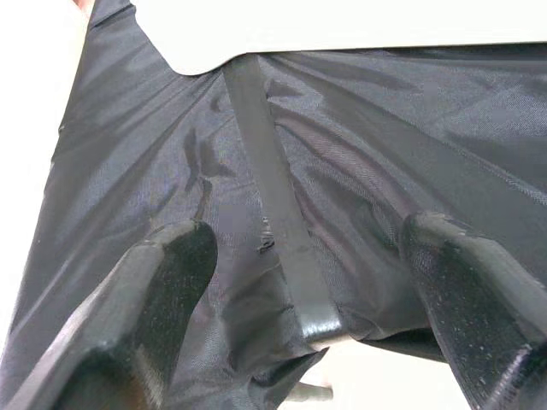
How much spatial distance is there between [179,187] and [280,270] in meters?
0.059

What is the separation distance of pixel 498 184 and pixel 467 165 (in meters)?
0.011

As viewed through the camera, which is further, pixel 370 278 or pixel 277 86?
pixel 277 86

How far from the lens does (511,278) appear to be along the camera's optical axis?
0.064 metres

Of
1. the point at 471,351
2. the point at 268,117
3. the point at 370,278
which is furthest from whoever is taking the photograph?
the point at 268,117

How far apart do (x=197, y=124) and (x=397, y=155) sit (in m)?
0.088

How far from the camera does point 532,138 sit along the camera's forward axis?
0.378 ft

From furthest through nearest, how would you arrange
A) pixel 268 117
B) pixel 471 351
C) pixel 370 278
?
pixel 268 117, pixel 370 278, pixel 471 351

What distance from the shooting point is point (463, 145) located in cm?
12.2

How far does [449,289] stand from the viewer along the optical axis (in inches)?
3.05

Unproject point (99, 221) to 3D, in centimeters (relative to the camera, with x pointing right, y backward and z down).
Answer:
(-7.7, -15.1, 0.8)

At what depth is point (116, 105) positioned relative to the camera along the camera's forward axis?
19.0 centimetres

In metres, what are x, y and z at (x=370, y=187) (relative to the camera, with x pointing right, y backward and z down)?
(0.033, -0.121, -0.006)

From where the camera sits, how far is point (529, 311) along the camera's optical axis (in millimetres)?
57

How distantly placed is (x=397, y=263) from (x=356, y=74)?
0.082 metres

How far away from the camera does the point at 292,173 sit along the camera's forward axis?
13.2 cm

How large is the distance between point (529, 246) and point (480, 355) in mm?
52

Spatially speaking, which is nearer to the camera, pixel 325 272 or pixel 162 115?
pixel 325 272

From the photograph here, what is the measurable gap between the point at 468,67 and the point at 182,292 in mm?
132

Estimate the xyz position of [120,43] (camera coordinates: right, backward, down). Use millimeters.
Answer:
(-99, -220, -103)

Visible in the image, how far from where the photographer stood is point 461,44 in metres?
0.136

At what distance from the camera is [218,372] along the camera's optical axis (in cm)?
10.8

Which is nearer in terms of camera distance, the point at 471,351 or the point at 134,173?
the point at 471,351
